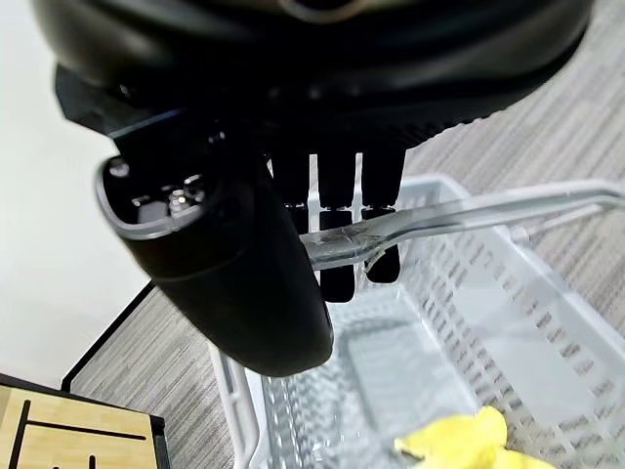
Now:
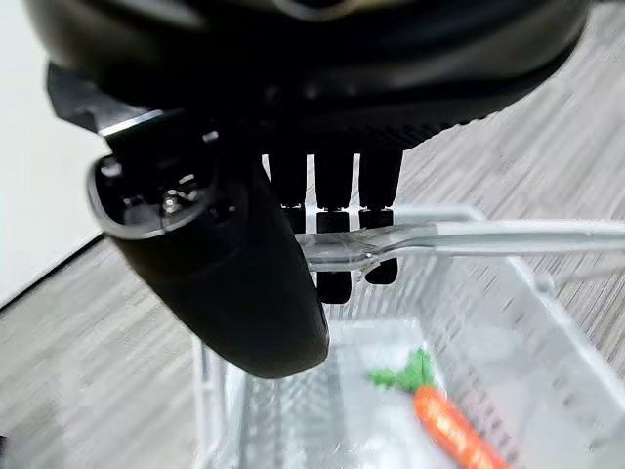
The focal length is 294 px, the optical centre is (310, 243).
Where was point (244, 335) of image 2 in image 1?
on the gripper
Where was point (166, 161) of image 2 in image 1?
on the gripper
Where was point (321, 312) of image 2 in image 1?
on the gripper
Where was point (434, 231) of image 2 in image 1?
moved
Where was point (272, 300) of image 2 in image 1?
on the gripper
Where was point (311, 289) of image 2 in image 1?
on the gripper
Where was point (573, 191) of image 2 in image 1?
out of view
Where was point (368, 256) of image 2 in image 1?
moved
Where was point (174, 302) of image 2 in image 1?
on the gripper
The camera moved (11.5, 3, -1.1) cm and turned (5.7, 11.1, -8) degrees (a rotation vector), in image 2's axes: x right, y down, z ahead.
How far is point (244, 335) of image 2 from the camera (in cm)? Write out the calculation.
Same point in image 1: it moves with the camera, so can't triangulate
Depth ≈ 6.9 cm
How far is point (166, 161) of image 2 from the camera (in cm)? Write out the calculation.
Same point in image 1: it moves with the camera, so can't triangulate
Depth ≈ 5.5 cm
